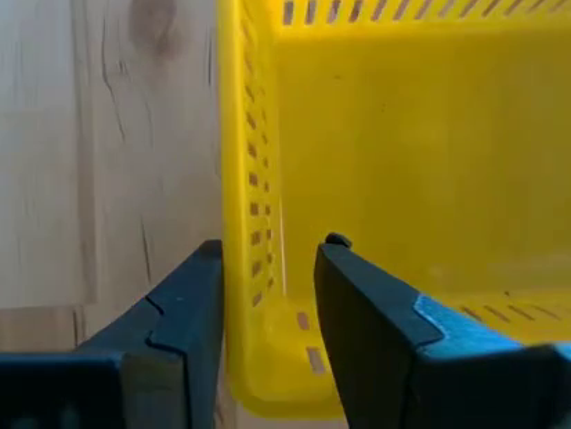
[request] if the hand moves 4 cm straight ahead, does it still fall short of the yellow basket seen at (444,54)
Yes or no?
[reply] yes
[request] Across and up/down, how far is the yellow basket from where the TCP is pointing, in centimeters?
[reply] right: 6.4 cm; up: 4.3 cm
